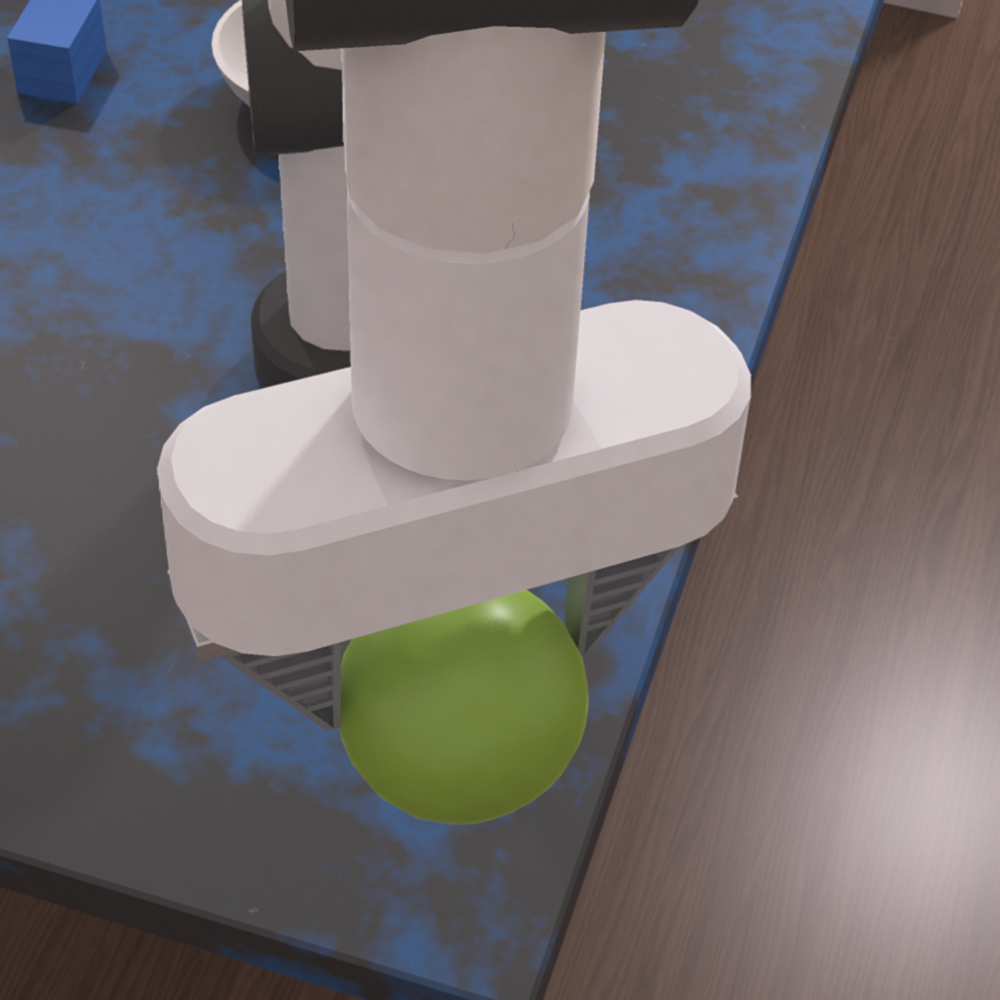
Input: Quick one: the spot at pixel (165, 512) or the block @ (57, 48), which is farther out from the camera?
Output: The block @ (57, 48)
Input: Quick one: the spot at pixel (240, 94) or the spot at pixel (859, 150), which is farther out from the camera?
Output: The spot at pixel (859, 150)
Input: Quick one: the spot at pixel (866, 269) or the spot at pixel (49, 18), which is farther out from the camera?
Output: The spot at pixel (866, 269)
